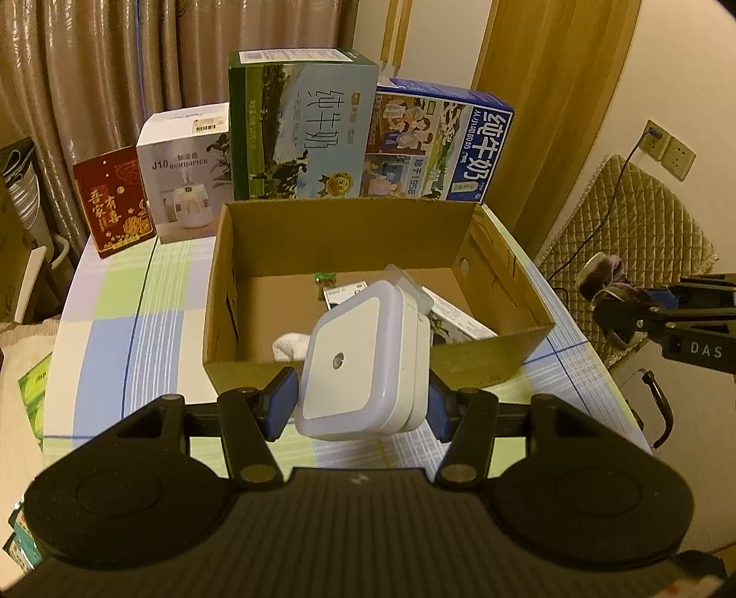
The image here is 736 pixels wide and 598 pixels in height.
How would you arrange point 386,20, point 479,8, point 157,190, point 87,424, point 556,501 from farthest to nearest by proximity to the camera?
point 386,20 → point 479,8 → point 157,190 → point 87,424 → point 556,501

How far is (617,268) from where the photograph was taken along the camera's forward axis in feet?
0.63

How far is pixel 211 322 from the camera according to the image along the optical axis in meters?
0.27

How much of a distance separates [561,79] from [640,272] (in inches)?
20.39

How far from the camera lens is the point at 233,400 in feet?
0.30

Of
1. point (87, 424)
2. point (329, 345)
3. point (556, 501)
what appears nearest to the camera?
point (556, 501)

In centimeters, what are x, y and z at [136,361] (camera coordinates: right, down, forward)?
(-27.5, 8.7, 35.4)

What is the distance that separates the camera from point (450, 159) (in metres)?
0.58

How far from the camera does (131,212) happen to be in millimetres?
435

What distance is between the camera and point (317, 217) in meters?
0.41

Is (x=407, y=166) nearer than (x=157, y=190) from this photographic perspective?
No

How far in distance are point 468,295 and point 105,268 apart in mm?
566

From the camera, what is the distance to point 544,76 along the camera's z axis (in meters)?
0.58

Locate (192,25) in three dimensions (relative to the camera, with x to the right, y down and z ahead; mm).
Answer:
(-595, -948, 838)

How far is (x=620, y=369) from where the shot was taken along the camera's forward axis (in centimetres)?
79.4

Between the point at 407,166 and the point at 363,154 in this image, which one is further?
the point at 407,166

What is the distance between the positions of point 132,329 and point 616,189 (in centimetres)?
108.0

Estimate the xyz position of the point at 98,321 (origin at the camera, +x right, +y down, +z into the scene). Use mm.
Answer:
(-364, 41, 376)

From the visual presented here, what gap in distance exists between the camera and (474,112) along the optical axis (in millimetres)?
513

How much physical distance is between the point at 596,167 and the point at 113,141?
5.710 ft

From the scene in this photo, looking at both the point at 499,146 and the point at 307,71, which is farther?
the point at 499,146

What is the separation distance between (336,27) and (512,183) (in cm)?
90.4

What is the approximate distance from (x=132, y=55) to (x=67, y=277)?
0.97 metres
